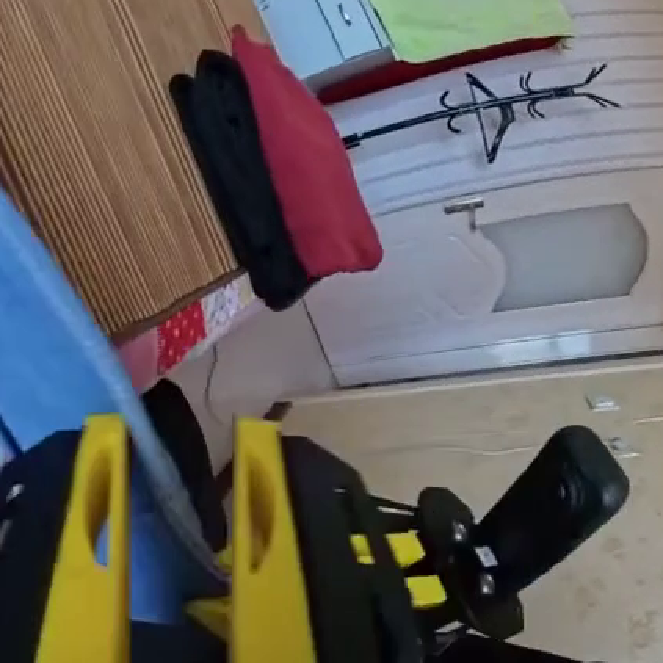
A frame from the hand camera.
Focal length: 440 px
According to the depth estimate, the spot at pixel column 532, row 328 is 2.69 m from the camera.
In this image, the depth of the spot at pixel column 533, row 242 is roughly 2.50 m.
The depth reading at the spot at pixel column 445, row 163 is 2.51 m.
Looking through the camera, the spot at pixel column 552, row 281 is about 2.55 m away.
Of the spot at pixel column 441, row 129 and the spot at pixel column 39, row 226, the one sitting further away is the spot at pixel column 441, row 129.
